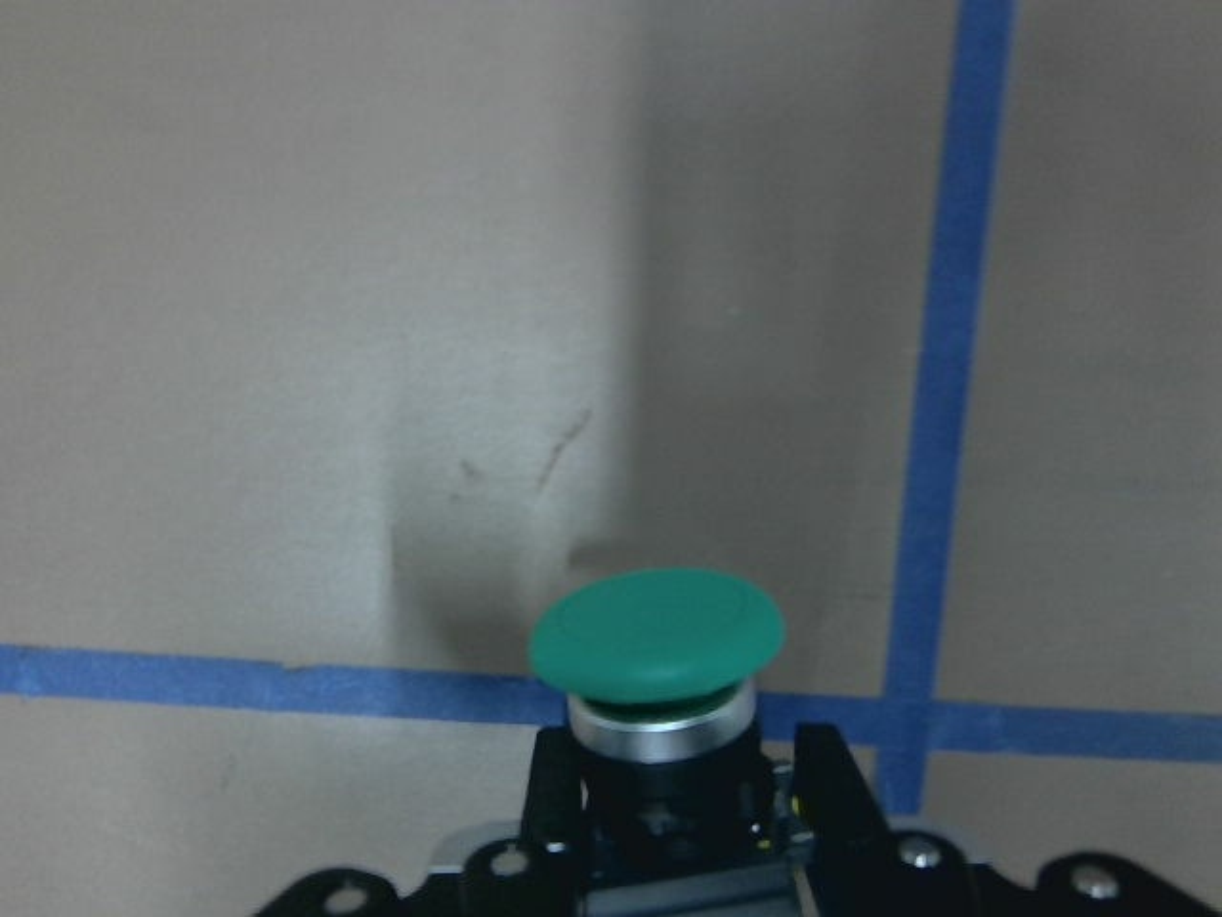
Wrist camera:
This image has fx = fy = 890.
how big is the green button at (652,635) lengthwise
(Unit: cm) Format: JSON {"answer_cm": 4}
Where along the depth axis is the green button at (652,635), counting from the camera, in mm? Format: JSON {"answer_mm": 146}
